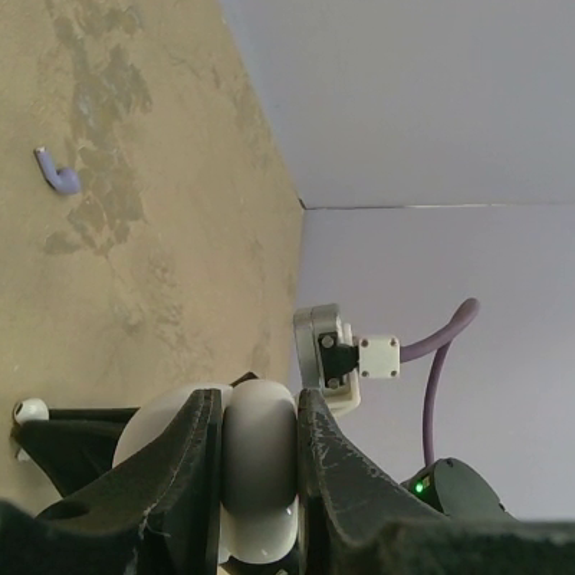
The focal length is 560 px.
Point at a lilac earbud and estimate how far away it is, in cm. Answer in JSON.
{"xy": [65, 183], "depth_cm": 31.6}
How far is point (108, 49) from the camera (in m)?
0.37
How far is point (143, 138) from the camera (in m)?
0.42
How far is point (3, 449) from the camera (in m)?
0.28
